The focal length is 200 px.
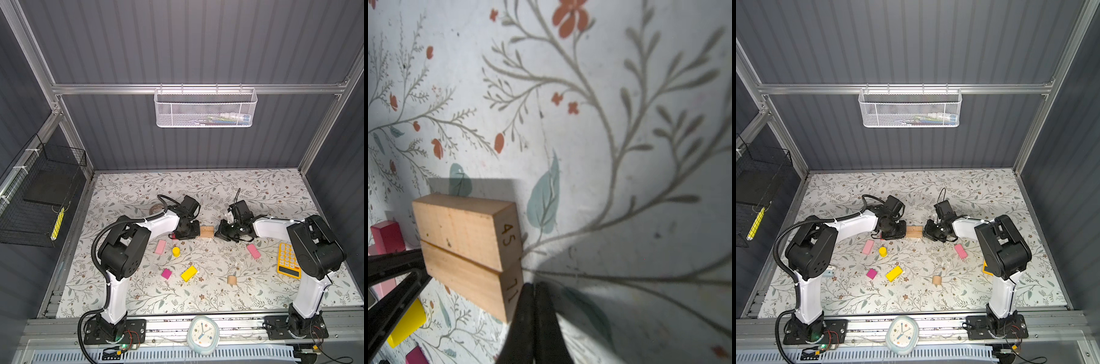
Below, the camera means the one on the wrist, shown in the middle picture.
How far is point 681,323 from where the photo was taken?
6.5 centimetres

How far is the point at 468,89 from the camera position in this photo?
91 mm

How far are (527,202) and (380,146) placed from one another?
0.161 m

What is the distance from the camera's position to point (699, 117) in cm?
5.1

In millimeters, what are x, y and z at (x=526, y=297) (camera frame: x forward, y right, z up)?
(82, -10, -43)

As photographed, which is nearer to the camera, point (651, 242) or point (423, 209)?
point (651, 242)

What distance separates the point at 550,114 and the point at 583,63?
0.018 m

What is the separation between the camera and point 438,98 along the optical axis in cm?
10.4

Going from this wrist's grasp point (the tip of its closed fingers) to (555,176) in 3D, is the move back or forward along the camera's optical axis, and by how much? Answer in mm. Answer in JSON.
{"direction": "back", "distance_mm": 18}

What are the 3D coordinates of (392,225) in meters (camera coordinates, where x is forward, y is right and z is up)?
(0.180, -0.146, -0.038)

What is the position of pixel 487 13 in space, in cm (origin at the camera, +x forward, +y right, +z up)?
(7.5, -2.4, 6.0)

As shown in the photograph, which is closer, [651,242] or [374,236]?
[651,242]

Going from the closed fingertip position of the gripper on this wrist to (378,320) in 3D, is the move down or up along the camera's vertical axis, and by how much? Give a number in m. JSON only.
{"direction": "down", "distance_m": 0.035}

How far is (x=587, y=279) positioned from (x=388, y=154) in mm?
176

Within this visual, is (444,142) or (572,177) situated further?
(444,142)

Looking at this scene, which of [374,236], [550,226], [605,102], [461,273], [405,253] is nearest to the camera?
[605,102]

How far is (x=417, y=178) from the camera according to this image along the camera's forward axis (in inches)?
5.50

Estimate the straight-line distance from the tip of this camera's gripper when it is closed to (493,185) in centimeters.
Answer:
5.1

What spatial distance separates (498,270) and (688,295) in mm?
67

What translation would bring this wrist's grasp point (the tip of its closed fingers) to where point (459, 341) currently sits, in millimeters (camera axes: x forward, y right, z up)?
(72, -68, -76)

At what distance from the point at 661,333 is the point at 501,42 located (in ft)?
0.361

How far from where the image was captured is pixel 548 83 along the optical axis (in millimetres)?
69

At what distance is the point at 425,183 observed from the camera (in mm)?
135

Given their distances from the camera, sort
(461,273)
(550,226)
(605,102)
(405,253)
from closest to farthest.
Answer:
(605,102) → (550,226) → (461,273) → (405,253)

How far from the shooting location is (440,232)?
108 mm

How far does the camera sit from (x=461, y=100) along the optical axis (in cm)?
9.5

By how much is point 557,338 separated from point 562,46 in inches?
3.34
